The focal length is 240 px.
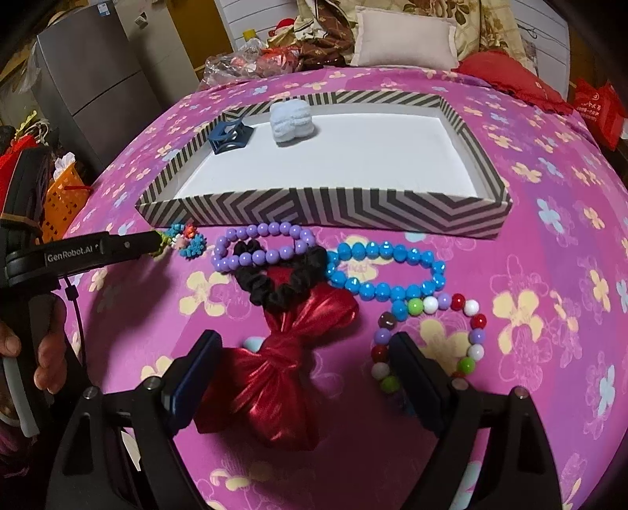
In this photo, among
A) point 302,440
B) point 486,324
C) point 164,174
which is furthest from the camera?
point 164,174

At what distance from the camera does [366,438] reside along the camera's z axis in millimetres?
93

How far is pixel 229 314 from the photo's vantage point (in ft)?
0.49

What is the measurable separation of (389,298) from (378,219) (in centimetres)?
5.3

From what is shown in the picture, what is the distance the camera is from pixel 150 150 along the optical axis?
44.3 cm

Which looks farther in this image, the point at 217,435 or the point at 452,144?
the point at 452,144

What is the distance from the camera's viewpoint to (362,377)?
11.2 cm

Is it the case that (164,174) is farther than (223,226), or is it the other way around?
(164,174)

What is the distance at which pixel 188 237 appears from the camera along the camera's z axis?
19.3cm

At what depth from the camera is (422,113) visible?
0.24m

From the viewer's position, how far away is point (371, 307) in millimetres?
132

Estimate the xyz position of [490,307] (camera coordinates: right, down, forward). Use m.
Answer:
(0.113, 0.024, 0.111)

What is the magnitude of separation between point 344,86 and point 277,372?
0.48 m

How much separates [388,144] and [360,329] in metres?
0.20

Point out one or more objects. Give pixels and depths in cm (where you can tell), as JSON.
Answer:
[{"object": "red bow", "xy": [286, 360], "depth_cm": 10.7}, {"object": "purple bead bracelet", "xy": [260, 244]}, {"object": "pale blue scrunchie", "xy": [292, 121], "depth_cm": 23.0}, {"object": "striped tray", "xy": [322, 207], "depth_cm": 15.4}, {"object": "orange basket", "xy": [65, 192]}, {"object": "mixed-colour bead bracelet", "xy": [427, 334]}]

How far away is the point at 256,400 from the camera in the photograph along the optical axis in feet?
0.32

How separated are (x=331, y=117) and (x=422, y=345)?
0.989 feet

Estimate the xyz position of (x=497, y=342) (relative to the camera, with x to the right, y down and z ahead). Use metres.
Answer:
(0.111, 0.042, 0.099)
